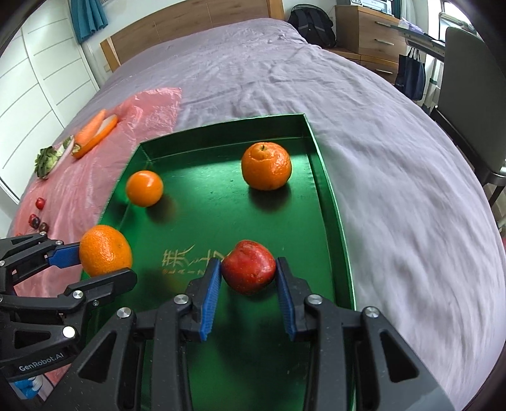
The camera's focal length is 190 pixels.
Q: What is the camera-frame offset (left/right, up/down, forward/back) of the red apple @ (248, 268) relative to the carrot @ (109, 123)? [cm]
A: 35.3 right; 25.8 down; 26.3 back
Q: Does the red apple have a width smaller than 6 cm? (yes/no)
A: Yes
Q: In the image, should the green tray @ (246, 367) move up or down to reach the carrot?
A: up
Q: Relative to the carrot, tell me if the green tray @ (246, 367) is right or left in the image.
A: right
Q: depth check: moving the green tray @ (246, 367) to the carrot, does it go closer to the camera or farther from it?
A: farther
